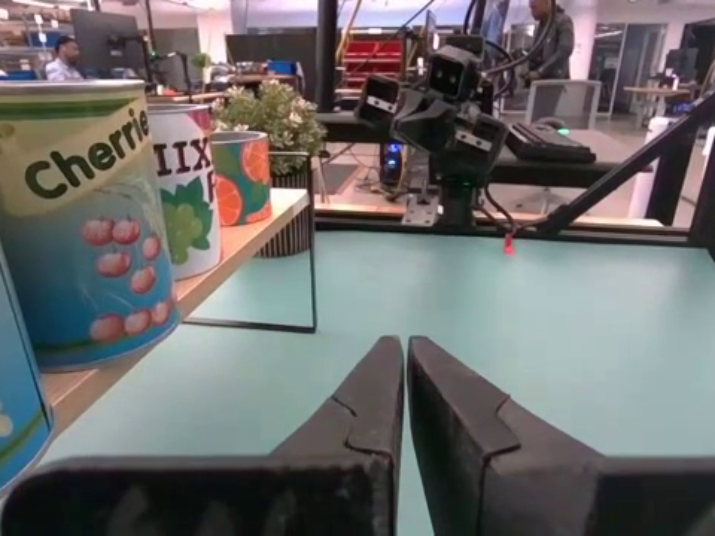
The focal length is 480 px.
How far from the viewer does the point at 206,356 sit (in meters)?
0.46

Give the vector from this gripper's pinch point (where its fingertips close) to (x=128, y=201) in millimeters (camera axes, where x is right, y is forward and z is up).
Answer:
(-91, 59, 43)

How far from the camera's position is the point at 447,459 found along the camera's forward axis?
0.237 ft

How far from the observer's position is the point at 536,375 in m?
0.42

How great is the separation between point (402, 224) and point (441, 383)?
2.350 ft

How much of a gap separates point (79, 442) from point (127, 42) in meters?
4.77

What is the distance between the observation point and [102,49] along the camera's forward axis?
4.08m

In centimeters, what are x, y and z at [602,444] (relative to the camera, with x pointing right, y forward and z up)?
(17.7, 34.4, -12.8)

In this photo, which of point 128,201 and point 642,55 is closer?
point 128,201

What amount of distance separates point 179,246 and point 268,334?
26.1 centimetres

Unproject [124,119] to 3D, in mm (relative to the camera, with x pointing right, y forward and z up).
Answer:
(-79, 162, 50)

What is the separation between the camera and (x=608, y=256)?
26.99 inches

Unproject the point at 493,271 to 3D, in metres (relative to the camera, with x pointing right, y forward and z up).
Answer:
(0.180, 0.637, -0.005)

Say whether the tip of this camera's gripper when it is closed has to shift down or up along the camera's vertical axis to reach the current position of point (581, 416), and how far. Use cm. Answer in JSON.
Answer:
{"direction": "down", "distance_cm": 9.6}

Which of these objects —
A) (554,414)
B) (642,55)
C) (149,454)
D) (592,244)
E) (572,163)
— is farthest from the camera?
(642,55)

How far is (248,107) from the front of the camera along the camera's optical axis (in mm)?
636

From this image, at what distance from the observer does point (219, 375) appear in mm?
428

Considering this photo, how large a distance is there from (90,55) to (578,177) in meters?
4.31

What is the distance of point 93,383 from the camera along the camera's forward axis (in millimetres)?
174

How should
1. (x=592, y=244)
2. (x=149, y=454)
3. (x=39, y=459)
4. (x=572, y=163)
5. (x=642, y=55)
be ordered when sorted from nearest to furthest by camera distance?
(x=39, y=459) → (x=149, y=454) → (x=592, y=244) → (x=572, y=163) → (x=642, y=55)

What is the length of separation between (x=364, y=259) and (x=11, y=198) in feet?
1.79

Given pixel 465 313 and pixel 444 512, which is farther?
pixel 465 313

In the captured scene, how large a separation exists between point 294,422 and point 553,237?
0.55 metres

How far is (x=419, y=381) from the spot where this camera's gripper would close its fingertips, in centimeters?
2.2

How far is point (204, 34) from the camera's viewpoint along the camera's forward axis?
4878 millimetres

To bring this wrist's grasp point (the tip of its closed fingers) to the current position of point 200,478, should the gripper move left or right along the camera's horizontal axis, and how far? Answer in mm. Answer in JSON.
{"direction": "left", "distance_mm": 22}

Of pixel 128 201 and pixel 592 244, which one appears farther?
pixel 592 244
